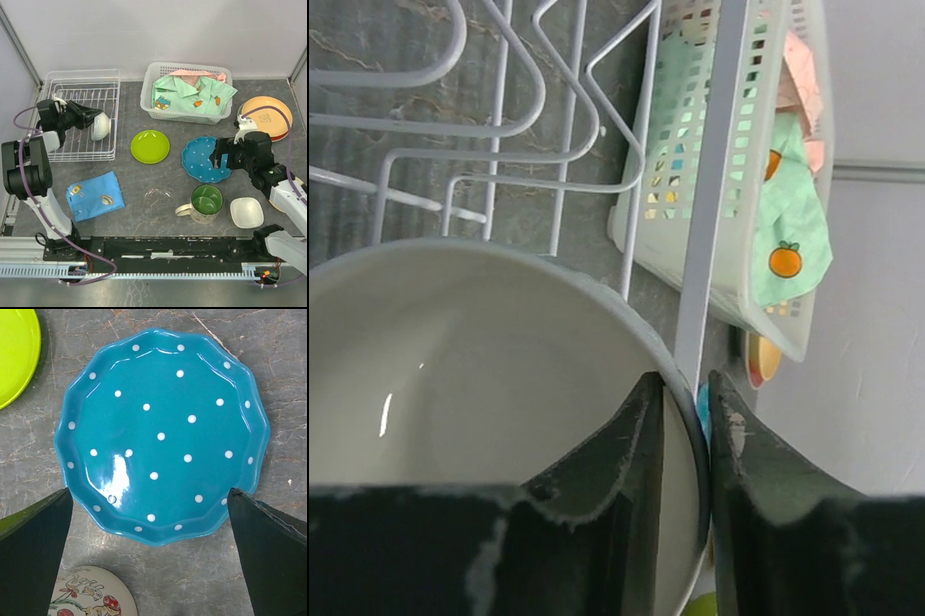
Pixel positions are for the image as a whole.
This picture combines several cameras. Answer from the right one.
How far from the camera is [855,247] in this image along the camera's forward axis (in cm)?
89.9

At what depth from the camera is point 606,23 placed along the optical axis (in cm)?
33.5

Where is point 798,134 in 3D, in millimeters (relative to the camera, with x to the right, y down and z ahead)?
(183, -175, 539)

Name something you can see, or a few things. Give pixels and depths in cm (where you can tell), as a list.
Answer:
- white bowl (435, 371): 16.5 cm
- white latticed basket (782, 154)

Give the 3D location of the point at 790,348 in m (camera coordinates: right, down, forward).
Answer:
(0.158, 0.037, 0.487)

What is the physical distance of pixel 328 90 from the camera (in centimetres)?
19.0

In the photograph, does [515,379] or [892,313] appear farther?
[892,313]

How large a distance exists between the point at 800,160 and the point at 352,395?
51.0 centimetres

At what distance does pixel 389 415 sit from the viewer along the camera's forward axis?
166mm

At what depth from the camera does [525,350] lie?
0.160m

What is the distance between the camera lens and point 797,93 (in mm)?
463

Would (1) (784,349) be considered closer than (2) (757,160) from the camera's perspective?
No

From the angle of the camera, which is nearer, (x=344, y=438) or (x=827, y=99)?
(x=344, y=438)

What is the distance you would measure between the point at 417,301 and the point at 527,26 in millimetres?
183

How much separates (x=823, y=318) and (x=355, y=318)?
0.878 m

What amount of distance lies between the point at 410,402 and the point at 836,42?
0.552 metres

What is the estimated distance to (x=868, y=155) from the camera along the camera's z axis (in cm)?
85.7

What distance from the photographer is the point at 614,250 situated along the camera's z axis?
381mm
